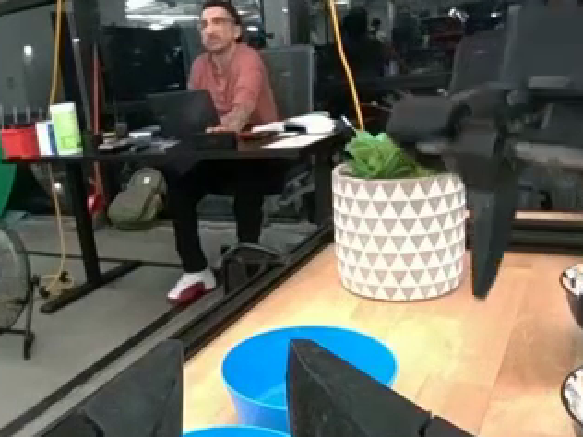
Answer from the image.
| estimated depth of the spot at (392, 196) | 23.7in |
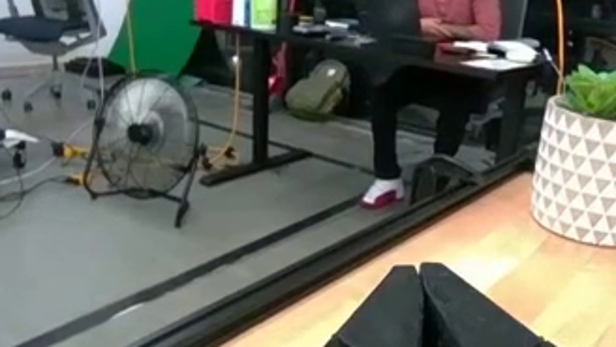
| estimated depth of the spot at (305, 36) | 92.7in |
